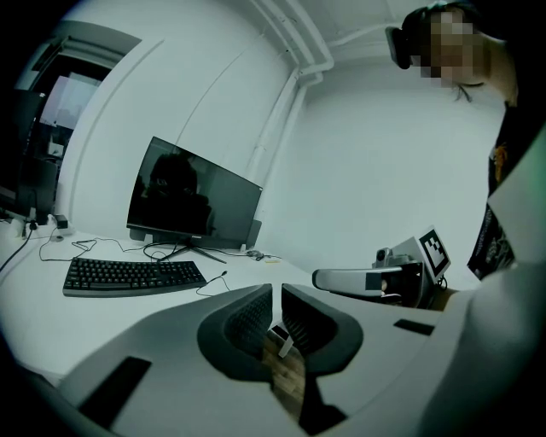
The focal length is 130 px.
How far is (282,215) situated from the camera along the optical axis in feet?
3.867

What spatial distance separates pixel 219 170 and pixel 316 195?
77.1 centimetres

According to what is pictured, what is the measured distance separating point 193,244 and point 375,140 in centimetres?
152.0

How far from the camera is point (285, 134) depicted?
3.578ft

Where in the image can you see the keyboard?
(133,276)

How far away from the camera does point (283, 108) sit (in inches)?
40.41

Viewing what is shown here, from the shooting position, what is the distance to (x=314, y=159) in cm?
110.0

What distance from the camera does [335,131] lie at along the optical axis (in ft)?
3.352

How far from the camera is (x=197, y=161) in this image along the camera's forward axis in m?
0.487

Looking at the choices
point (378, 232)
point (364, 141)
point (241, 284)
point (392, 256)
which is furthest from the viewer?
point (364, 141)

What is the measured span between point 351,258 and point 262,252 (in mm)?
727

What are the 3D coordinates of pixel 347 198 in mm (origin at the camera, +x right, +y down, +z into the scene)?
(546, -158, 897)

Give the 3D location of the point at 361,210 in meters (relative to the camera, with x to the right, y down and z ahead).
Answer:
(0.618, -0.065, 0.830)

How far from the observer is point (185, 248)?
57.9 centimetres

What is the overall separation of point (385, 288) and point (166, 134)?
0.976m

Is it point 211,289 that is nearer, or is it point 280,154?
point 211,289

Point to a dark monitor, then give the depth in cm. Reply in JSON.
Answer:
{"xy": [195, 202], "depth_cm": 52.7}

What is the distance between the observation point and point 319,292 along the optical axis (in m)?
0.084

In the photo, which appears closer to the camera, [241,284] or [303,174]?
[241,284]
